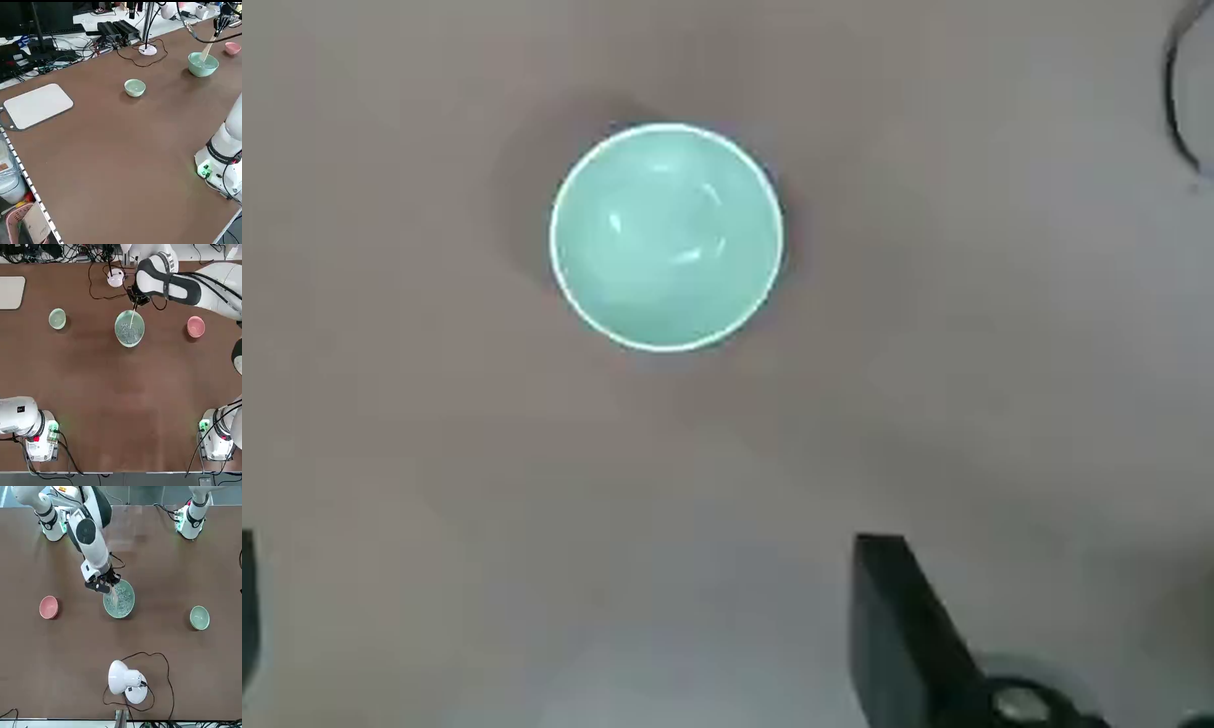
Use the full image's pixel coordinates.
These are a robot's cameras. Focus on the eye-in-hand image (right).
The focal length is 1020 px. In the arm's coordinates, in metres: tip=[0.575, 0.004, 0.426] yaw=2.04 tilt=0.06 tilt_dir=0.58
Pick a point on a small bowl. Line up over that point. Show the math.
Small bowl: at (669, 237)
Going straight down, the gripper lands at: (607, 178)
Error right in the picture ≈ 0.034 m
Error up in the picture ≈ -0.035 m
Picture right, in the arm's axes = (cos(yaw), sin(yaw)) = (cos(2.04), sin(2.04)) = (-0.452, 0.892)
Picture up, in the arm's axes = (-sin(yaw), cos(yaw)) = (-0.892, -0.452)
Move = error right · picture right + error up · picture up = 0.034 · (-0.452, 0.892) + (-0.035) · (-0.892, -0.452) = (0.016, 0.046) m
New position = tip + move = (0.575, 0.004) + (0.016, 0.046) = (0.591, 0.050) m
Length of the move = √(0.016² + 0.046²) = 0.049 m
Lined up to begin with (within 0.02 m)? 0.049 ≥ 0.02, so no
